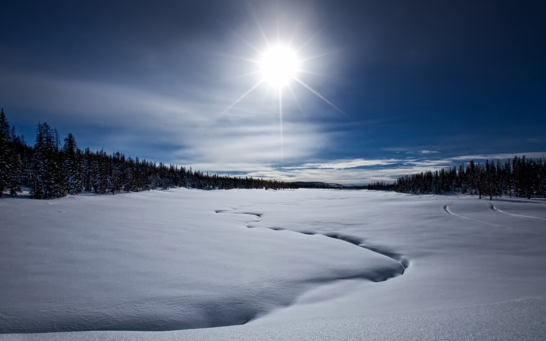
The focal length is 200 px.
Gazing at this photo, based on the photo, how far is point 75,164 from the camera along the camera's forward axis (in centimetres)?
3616

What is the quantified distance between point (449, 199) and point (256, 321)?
1255 inches

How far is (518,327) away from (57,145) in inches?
2990

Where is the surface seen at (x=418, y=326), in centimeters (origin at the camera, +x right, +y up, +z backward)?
(174, -187, -236)

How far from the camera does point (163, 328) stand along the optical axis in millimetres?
3318

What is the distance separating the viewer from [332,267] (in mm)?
6133

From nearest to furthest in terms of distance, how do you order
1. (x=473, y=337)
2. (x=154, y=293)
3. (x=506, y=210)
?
(x=473, y=337) < (x=154, y=293) < (x=506, y=210)

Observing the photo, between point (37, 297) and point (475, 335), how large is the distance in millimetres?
7076

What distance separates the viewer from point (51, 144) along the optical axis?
3528cm

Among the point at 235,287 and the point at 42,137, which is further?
the point at 42,137

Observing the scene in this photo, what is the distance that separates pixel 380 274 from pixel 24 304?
8164 millimetres

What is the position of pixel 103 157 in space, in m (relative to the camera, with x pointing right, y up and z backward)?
(-44.69, 3.41, -51.97)

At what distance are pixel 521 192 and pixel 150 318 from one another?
7314 centimetres

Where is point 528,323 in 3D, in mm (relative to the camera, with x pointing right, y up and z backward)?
(2880, -1721, -2221)

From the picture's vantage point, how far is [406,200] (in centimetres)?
2748

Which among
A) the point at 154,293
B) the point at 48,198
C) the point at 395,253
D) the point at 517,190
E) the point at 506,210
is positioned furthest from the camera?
the point at 517,190

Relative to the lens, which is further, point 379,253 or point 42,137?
point 42,137

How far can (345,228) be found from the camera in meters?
11.6

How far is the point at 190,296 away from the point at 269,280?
74.7 inches

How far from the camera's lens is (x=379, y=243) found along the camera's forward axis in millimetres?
8773

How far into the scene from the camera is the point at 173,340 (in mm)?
2523

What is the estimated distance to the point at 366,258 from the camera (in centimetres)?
690

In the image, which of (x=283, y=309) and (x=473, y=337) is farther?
(x=283, y=309)
